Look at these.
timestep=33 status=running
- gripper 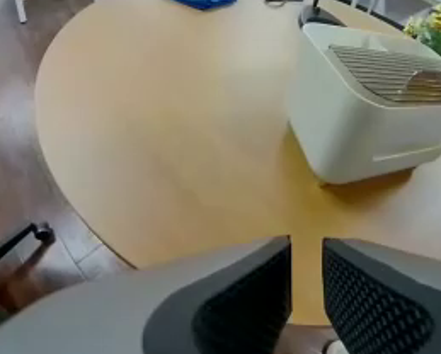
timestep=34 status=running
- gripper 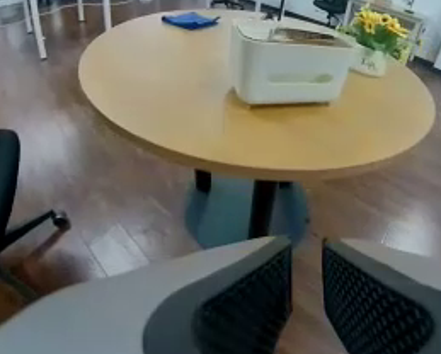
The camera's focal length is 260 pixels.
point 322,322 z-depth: 0.881 m
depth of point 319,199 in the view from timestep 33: 0.270 m
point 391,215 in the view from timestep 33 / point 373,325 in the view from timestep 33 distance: 0.233 m
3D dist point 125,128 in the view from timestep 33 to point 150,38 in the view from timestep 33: 0.208 m
